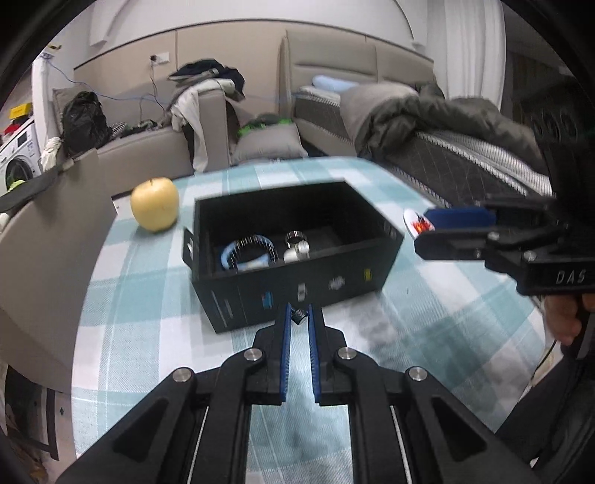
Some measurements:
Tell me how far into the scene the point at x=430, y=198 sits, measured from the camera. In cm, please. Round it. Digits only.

64

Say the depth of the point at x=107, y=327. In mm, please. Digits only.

170

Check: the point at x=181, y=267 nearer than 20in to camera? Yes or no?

yes

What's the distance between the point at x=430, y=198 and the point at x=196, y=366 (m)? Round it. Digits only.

0.76

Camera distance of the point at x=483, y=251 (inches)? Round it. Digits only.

3

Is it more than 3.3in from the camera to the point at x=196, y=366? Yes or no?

yes

